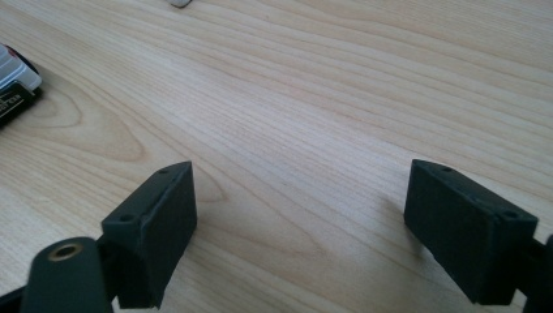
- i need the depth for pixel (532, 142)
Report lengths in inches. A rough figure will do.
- 5 inches.
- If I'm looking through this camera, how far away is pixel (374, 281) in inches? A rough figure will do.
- 4 inches.
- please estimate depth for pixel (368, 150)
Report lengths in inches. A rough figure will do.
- 5 inches.
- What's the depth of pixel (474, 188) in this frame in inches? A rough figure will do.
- 3 inches.
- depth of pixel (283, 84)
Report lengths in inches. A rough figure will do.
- 5 inches.
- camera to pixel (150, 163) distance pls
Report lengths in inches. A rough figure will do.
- 5 inches.
